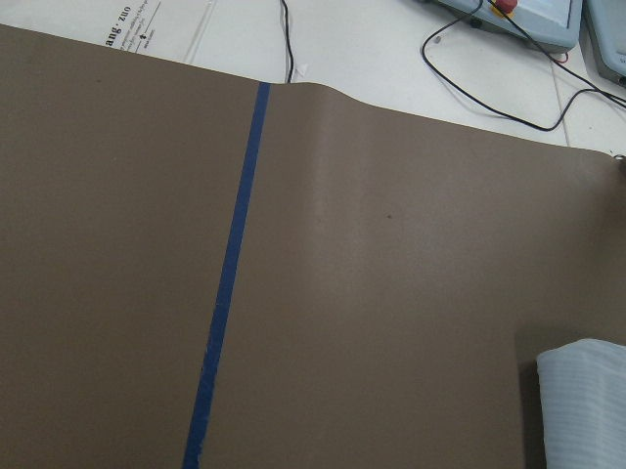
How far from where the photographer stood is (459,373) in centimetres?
32.8

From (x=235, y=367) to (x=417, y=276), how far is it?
0.508 ft

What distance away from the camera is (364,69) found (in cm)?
59.5

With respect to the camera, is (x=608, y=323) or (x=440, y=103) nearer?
(x=608, y=323)

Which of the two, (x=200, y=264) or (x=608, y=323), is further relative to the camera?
(x=608, y=323)

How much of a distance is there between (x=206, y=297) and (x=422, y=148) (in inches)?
9.25

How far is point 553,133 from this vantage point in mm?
613

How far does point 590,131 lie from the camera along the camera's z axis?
2.064 feet

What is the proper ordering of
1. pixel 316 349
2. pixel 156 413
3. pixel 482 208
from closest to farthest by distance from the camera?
pixel 156 413, pixel 316 349, pixel 482 208

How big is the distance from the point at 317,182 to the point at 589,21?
0.627 metres

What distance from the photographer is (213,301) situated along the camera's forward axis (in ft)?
1.033

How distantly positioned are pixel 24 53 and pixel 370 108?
0.977 ft

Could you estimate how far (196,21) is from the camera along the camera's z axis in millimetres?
572

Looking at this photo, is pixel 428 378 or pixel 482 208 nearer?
pixel 428 378

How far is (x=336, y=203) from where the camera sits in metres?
0.371

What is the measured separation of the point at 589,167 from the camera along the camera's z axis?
44.7cm

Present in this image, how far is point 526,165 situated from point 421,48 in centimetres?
28.6

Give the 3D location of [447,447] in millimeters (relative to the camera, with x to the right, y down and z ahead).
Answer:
(90, 140, 303)

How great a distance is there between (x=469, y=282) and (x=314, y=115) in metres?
0.195

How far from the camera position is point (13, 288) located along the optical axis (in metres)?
0.292

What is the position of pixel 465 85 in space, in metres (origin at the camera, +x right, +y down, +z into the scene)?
(0.207, -0.207, 0.620)

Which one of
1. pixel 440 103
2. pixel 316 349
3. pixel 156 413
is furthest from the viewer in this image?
pixel 440 103

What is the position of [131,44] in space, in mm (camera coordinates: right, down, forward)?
(-213, -227, 533)
